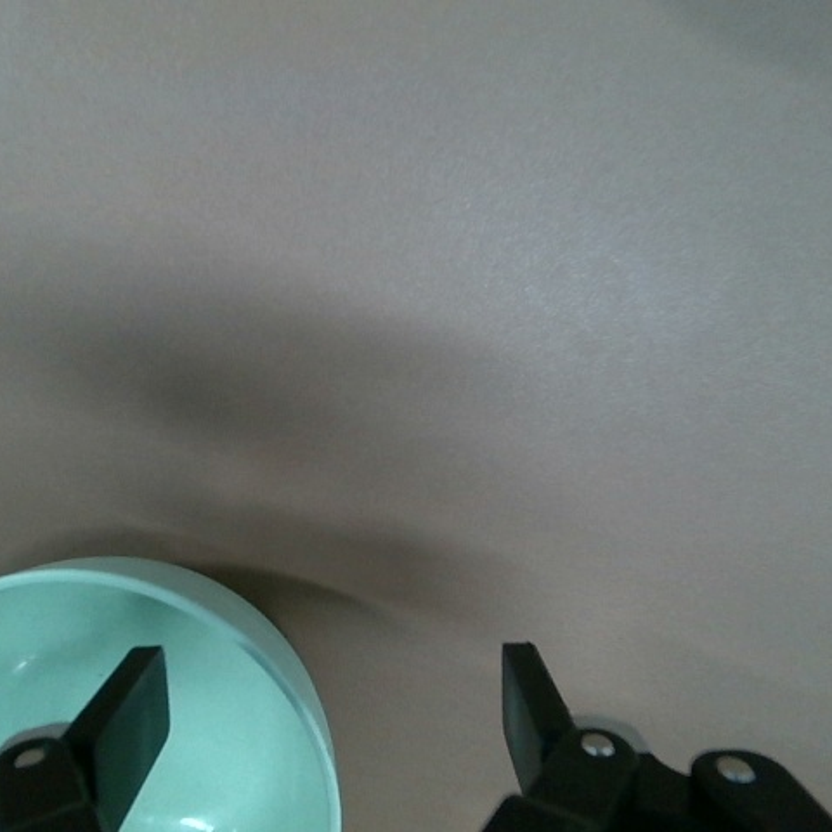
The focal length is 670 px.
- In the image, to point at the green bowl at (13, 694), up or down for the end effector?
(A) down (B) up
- (A) down
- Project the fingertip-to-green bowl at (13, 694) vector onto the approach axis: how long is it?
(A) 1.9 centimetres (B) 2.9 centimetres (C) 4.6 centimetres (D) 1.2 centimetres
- (C) 4.6 centimetres
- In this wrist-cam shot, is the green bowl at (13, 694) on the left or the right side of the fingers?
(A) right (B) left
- (B) left
